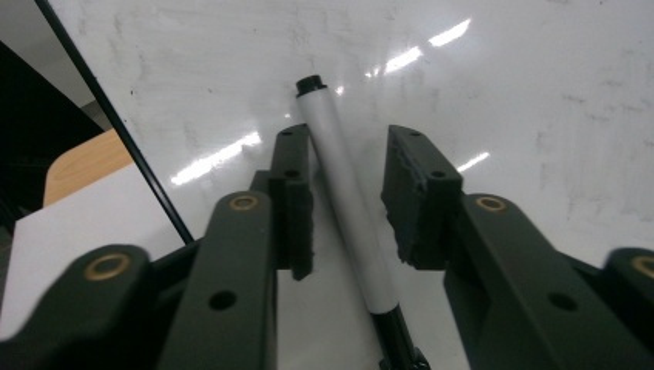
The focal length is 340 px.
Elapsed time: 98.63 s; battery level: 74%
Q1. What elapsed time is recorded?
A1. The recorded elapsed time is 98.63 s.

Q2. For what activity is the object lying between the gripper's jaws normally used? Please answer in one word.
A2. Writing

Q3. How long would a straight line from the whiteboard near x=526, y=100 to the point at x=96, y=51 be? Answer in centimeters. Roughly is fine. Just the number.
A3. 14

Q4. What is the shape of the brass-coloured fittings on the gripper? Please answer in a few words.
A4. Round, like small rings

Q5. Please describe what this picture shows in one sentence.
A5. A dark two-jawed gripper is positioned over a white marker with black ends, which lies on a glossy, smudged white surface.

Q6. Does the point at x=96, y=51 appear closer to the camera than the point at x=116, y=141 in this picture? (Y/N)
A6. Y

